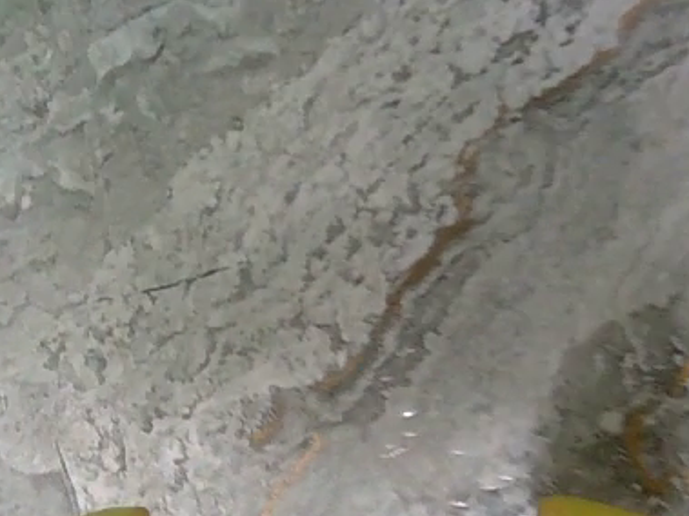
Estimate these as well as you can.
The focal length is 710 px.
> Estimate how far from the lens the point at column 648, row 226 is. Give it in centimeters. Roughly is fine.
9 cm.
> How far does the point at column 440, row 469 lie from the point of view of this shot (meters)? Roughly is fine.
0.10 m.
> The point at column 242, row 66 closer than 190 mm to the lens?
Yes.
